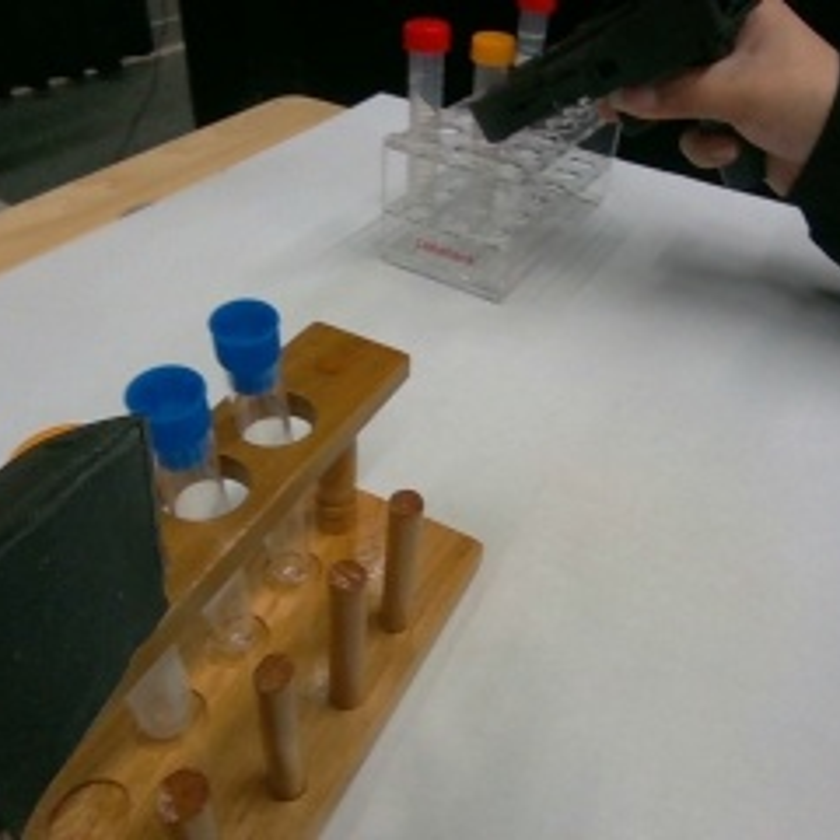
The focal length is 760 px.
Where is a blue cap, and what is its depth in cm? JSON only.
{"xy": [162, 393], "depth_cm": 15.7}
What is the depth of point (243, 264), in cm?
42.9
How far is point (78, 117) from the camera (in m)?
2.074
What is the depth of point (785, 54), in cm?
34.2
